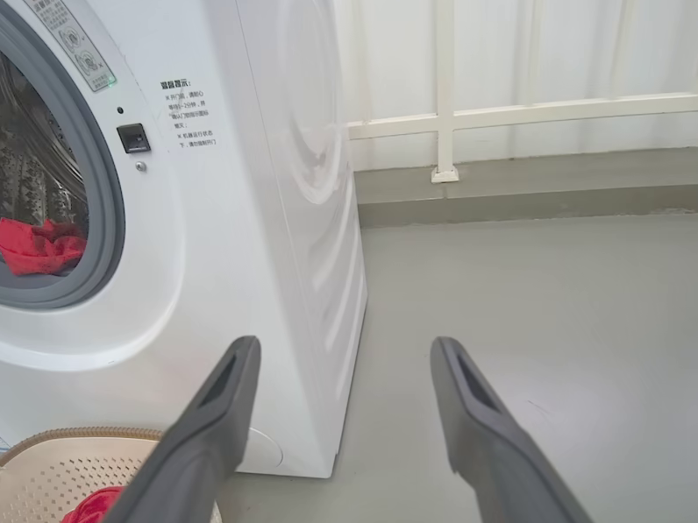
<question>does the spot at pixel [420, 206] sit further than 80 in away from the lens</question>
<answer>nope</answer>
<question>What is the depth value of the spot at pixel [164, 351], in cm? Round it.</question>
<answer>43 cm from the camera.</answer>
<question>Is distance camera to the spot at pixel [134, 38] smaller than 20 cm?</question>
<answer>nope</answer>
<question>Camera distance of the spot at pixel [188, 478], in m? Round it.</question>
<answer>Its depth is about 0.06 m.</answer>
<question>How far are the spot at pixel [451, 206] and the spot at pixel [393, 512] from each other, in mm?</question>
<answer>Looks like 808 mm.</answer>
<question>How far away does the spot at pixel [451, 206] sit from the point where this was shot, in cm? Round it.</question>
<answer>Estimated at 113 cm.</answer>
